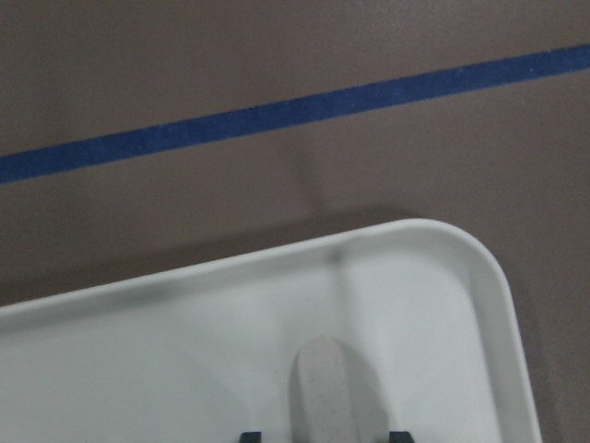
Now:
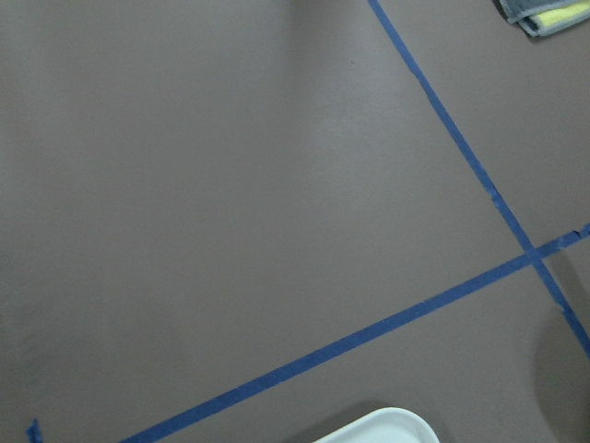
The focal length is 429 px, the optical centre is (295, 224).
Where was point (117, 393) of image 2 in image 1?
out of view
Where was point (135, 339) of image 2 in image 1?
out of view
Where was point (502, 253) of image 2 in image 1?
out of view
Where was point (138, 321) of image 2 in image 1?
out of view
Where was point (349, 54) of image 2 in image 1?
out of view
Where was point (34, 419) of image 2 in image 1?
out of view
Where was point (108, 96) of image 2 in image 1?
out of view
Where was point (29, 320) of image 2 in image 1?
out of view
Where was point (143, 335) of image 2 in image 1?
out of view
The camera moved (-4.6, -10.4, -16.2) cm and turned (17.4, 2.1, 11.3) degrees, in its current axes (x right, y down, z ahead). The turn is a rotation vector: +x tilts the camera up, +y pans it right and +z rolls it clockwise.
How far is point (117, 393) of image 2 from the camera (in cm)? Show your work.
Same point in image 1: out of view, so can't triangulate
Estimated depth ≈ 31.6 cm
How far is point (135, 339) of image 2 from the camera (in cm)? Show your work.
Same point in image 1: out of view, so can't triangulate
Estimated depth ≈ 32.9 cm
